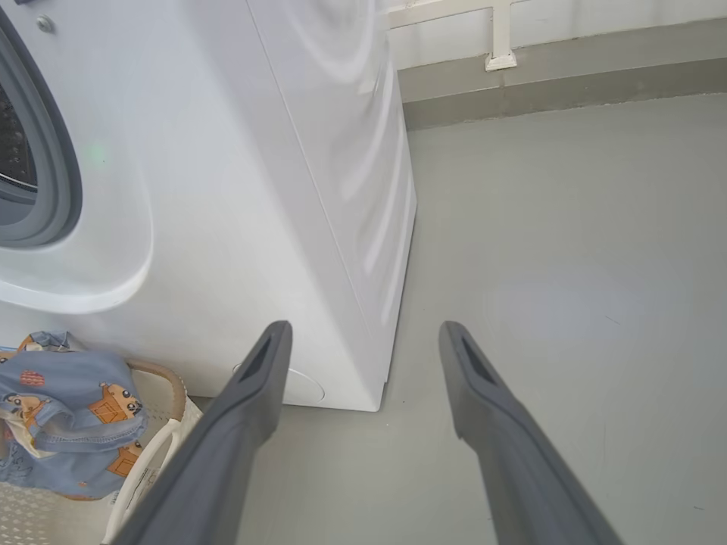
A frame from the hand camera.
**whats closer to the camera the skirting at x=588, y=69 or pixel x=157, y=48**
Pixel x=157, y=48

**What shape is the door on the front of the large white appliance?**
Round

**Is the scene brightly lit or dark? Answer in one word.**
Bright

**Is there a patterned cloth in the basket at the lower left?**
Yes, a patterned cloth is in the basket.

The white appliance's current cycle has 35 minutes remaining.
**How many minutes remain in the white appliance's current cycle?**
The current cycle has 35 minutes remaining.

